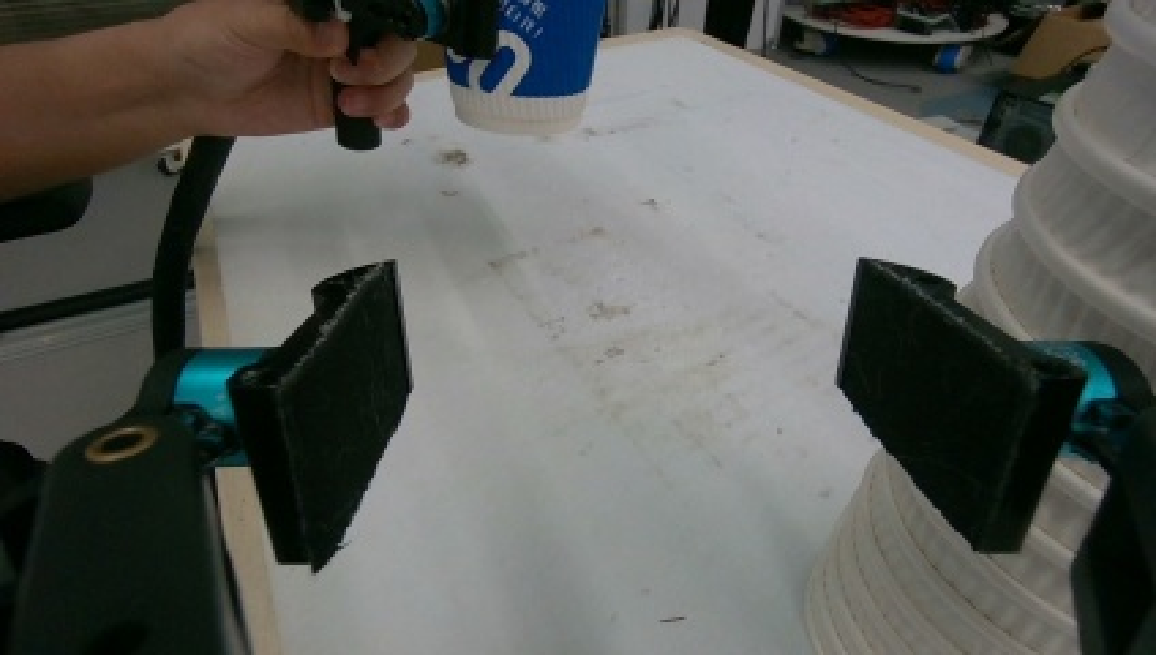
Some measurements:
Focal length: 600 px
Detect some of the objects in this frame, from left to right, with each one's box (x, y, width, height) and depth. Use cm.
1. white ribbed plastic container: [804, 554, 44, 101], 18.8 cm
2. white ribbed plastic container: [834, 502, 88, 153], 15.2 cm
3. white ribbed plastic container: [840, 456, 112, 196], 14.3 cm
4. white ribbed plastic container: [856, 453, 175, 199], 12.9 cm
5. white ribbed plastic container: [886, 461, 191, 191], 11.5 cm
6. white ribbed plastic container: [960, 224, 196, 153], 10.3 cm
7. white ribbed plastic container: [987, 527, 87, 90], 10.7 cm
8. white ribbed plastic container: [1014, 87, 142, 249], 8.8 cm
9. white ribbed plastic container: [1033, 458, 74, 93], 9.7 cm

